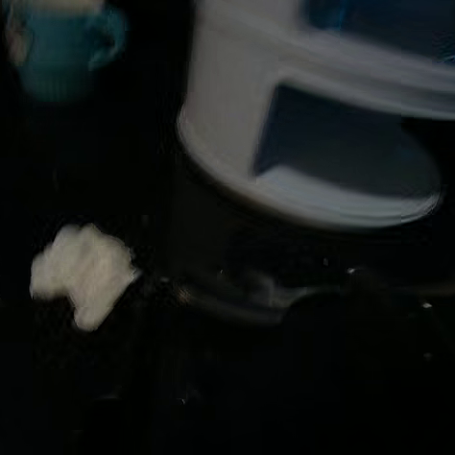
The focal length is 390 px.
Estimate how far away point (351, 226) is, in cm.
28.1
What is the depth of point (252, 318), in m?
0.210
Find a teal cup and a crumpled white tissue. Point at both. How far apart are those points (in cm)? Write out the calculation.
Teal cup: pixel (59, 48), depth ≈ 30.5 cm
Crumpled white tissue: pixel (83, 273), depth ≈ 20.4 cm
Gap across the image ≈ 17.3 cm
Depth gap = 30.5 − 20.4 = 10.1 cm
Total distance = √(gap across the image² + depth gap²) = √(17.3² + 10.1²) = 20.0 cm
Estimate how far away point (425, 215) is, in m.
0.311
